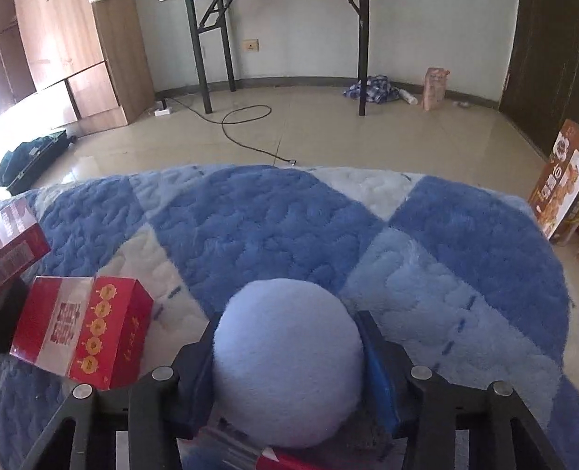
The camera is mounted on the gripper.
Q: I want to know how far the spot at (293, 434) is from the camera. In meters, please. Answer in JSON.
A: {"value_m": 0.077}
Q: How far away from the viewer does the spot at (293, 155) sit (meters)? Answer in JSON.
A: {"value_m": 1.053}
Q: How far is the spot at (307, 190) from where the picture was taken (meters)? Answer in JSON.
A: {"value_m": 0.180}
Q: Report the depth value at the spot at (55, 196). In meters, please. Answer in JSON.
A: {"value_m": 0.198}
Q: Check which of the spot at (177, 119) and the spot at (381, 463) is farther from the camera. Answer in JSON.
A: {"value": "spot at (177, 119)"}
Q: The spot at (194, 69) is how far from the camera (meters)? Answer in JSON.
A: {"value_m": 1.513}
